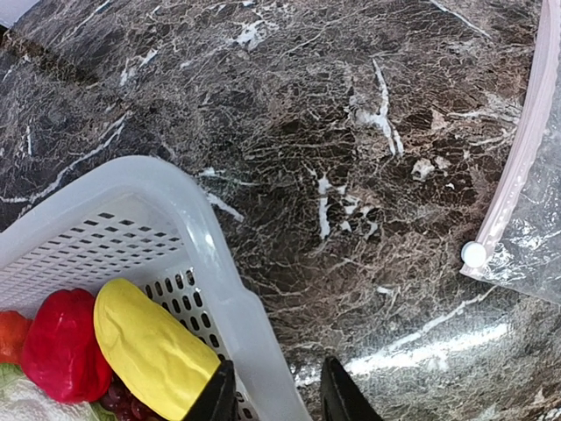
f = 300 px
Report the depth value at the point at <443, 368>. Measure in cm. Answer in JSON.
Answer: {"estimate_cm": 16.8}
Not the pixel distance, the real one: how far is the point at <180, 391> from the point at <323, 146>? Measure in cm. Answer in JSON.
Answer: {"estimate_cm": 17.3}
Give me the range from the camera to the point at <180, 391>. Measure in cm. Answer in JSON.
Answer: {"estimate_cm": 14.3}
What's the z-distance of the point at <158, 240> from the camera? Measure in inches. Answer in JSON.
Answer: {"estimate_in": 6.3}
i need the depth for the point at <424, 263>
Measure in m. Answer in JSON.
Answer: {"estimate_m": 0.175}
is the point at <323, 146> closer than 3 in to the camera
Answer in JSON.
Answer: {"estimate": false}
